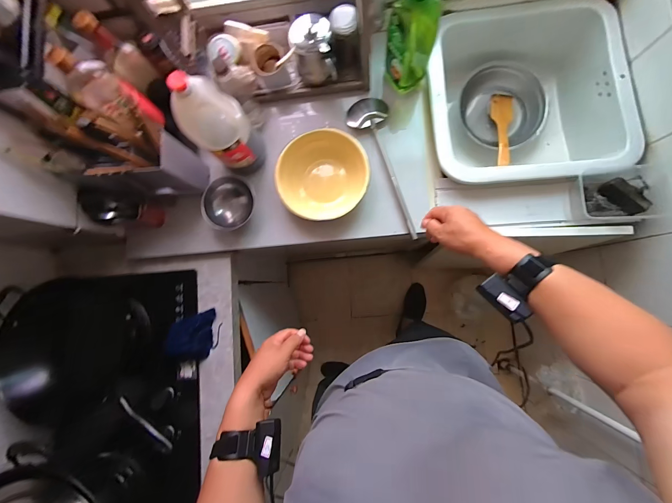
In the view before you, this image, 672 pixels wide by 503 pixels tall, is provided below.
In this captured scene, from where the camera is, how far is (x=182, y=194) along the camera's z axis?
0.801 m

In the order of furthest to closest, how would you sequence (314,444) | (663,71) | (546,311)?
(663,71)
(546,311)
(314,444)

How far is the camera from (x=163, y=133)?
61.7 cm

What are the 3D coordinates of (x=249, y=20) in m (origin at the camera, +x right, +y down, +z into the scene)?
(-0.223, -0.598, 0.771)

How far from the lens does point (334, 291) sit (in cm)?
151.0

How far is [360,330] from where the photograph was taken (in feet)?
5.004

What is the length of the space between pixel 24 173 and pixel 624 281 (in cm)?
140.6

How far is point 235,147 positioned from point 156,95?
0.319m

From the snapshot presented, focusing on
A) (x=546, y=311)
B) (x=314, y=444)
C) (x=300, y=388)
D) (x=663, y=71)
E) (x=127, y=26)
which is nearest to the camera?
(x=314, y=444)

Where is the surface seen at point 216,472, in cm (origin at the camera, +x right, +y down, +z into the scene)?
(-17.1, 31.7, 42.6)

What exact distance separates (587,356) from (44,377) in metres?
1.043

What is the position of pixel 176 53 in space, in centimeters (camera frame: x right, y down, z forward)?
(-33.9, -42.1, 63.2)

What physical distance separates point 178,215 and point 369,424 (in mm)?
757

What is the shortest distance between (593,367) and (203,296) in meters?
0.808

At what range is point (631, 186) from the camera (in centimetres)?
64.7

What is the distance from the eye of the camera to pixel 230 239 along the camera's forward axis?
806mm

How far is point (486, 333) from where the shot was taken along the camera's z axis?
1342mm

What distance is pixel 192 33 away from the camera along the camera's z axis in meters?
0.666

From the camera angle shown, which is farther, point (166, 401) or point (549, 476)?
point (166, 401)

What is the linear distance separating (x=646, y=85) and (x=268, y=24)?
913 millimetres

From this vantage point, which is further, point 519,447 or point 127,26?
point 127,26

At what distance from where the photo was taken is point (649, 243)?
0.709m

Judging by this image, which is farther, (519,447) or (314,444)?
(314,444)
